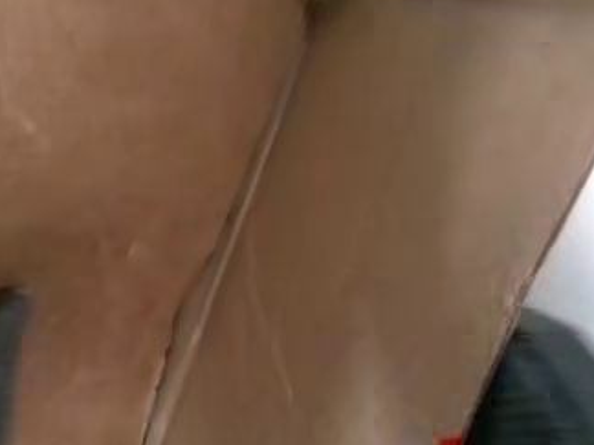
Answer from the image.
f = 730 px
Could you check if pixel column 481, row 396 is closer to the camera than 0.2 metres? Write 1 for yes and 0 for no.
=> 1
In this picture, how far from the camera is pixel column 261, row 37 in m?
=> Around 0.105 metres
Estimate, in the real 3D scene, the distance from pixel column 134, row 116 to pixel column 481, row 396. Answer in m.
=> Around 0.055 metres
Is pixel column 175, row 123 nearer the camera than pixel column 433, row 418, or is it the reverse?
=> Pixel column 433, row 418
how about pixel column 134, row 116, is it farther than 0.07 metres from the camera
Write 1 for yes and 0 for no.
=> 1
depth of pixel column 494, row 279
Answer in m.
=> Around 0.077 metres
